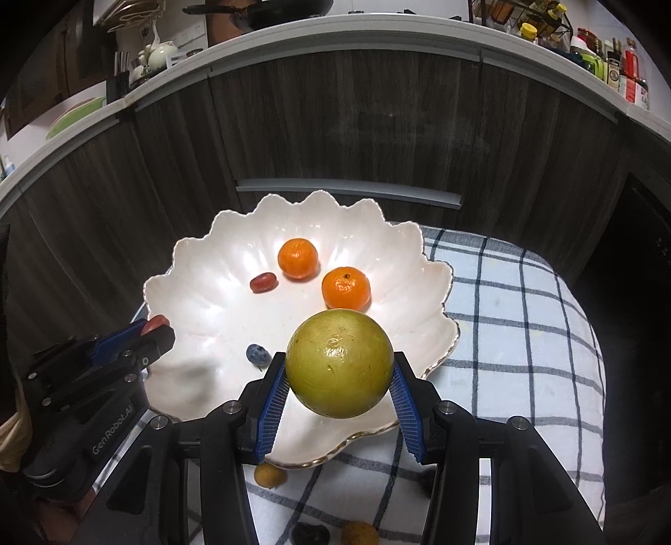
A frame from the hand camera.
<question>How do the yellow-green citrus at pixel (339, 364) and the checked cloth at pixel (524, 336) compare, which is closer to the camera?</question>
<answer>yellow-green citrus</answer>
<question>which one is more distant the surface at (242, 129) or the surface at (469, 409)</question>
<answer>surface at (242, 129)</answer>
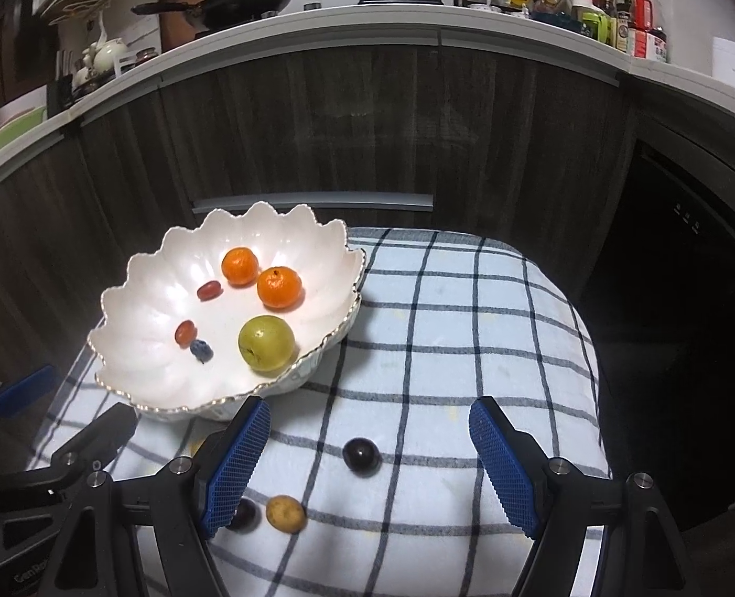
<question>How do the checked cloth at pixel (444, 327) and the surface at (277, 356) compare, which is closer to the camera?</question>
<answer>surface at (277, 356)</answer>
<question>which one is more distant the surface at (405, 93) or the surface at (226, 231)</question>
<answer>surface at (405, 93)</answer>
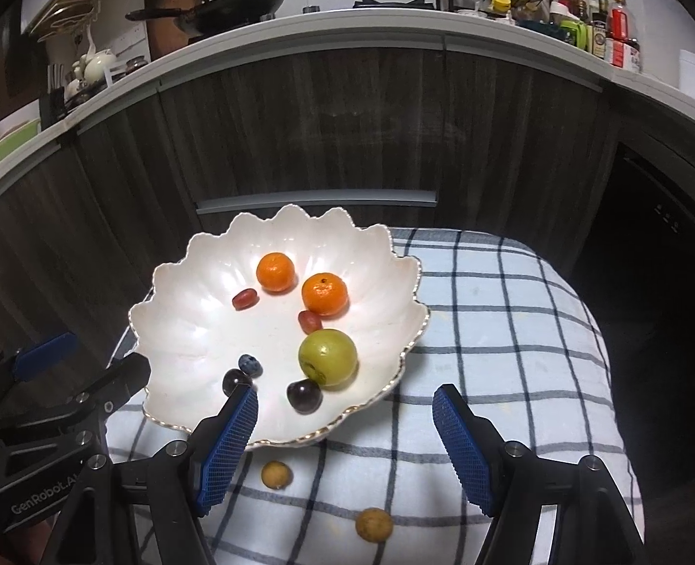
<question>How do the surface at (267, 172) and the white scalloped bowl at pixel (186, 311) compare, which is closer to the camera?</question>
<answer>white scalloped bowl at pixel (186, 311)</answer>
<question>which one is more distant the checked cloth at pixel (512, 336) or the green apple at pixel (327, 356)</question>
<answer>checked cloth</answer>
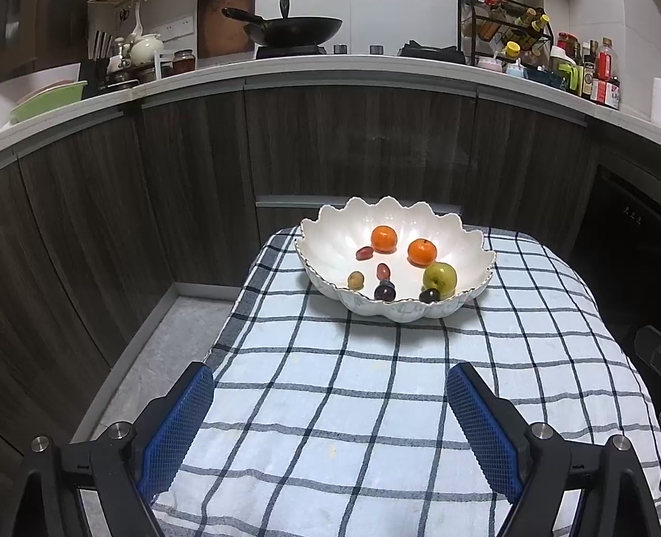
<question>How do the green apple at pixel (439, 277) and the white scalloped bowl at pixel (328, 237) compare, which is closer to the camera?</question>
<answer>green apple</answer>
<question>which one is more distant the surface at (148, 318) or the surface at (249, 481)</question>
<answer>surface at (148, 318)</answer>
